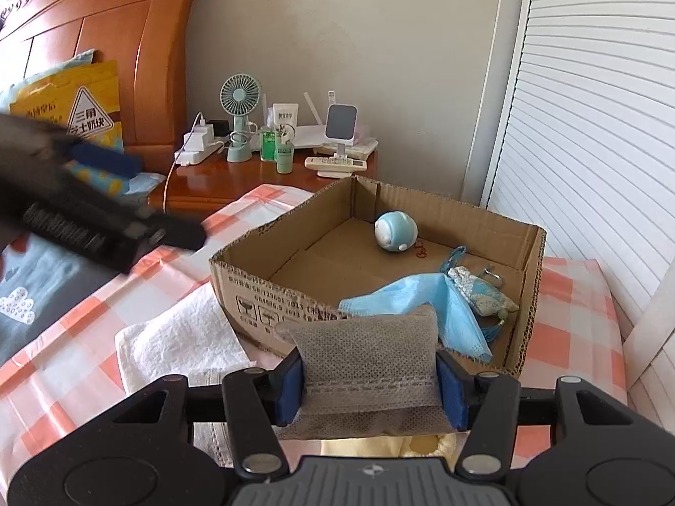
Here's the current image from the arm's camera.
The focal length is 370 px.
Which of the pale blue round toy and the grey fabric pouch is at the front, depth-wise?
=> The grey fabric pouch, I think.
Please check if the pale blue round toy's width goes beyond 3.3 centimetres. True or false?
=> true
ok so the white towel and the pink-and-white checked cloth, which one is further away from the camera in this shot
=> It would be the pink-and-white checked cloth.
